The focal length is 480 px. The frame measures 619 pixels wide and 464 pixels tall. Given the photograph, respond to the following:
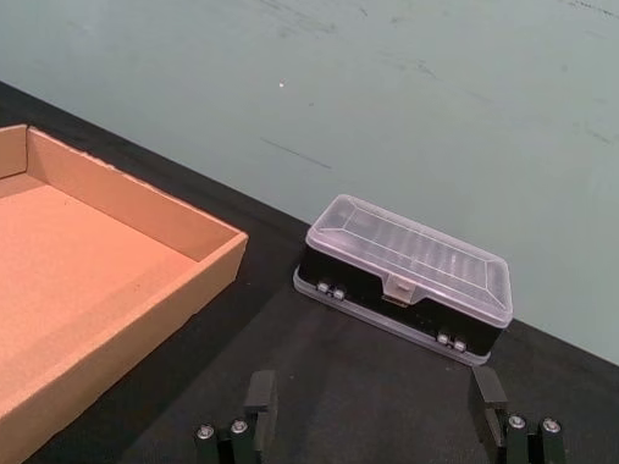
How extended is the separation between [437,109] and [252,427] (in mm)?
555

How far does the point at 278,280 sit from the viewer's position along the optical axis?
37.3 cm

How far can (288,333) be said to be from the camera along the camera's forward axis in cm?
32.7

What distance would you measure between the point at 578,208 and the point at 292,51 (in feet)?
1.42

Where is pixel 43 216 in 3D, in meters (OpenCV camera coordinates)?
(-0.189, -0.011, 0.352)

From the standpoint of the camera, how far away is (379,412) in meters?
0.29

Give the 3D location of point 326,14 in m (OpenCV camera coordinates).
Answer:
(0.023, -0.289, 0.627)

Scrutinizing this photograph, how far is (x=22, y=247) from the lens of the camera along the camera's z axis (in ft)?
1.05

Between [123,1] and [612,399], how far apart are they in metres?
0.80

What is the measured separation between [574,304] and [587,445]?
367 mm

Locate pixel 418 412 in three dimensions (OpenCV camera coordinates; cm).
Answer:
(6.8, 11.3, 30.1)

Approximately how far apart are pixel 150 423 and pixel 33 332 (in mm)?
83

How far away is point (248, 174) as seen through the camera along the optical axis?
76.6 cm

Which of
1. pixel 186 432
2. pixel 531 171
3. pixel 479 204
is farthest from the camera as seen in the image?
pixel 479 204

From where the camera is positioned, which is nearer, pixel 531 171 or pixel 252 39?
pixel 531 171

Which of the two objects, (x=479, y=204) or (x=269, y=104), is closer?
(x=479, y=204)

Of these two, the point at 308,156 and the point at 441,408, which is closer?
the point at 441,408

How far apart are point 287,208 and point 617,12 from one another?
500 mm

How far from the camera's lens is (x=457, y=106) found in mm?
605

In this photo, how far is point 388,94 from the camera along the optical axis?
634 mm

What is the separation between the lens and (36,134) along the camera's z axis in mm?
373

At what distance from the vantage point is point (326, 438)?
0.871ft

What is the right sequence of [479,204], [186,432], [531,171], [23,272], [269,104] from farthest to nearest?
[269,104]
[479,204]
[531,171]
[23,272]
[186,432]
